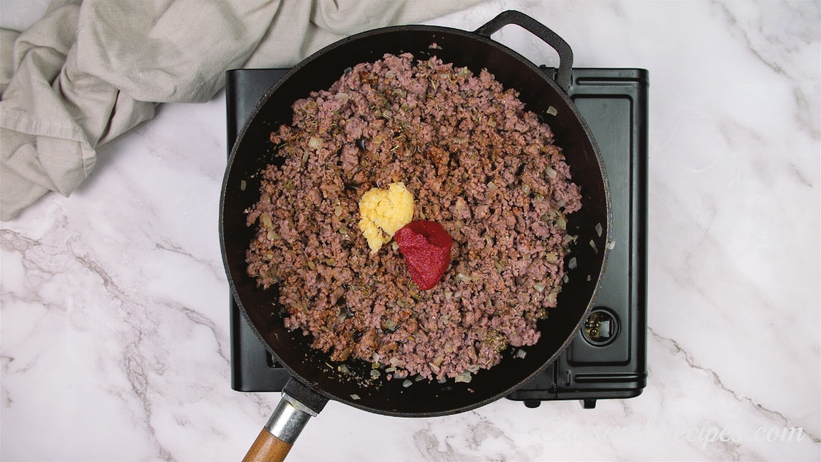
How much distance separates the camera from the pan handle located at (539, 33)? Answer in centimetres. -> Approximately 57.2 centimetres.
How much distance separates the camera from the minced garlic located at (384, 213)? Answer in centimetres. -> Approximately 59.8 centimetres.
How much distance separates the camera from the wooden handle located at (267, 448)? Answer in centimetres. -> Approximately 57.4 centimetres.
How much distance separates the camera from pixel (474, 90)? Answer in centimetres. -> Approximately 63.2 centimetres.
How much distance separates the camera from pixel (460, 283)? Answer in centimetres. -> Approximately 62.1 centimetres.
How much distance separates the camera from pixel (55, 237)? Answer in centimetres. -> Approximately 72.8 centimetres.
